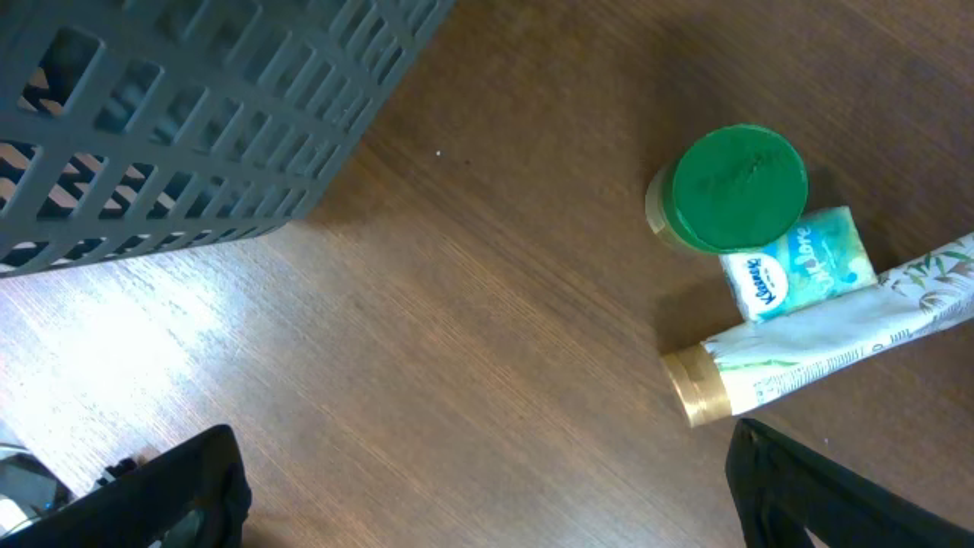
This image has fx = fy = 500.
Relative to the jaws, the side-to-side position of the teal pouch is 19.4 cm right.
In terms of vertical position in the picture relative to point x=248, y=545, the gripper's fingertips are further up.
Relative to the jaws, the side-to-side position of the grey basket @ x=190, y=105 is 11.2 cm left.
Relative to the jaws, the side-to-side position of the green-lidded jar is 12.2 cm right.
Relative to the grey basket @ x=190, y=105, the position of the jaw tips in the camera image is lower.
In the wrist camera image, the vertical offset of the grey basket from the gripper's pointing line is 4.8 cm up.
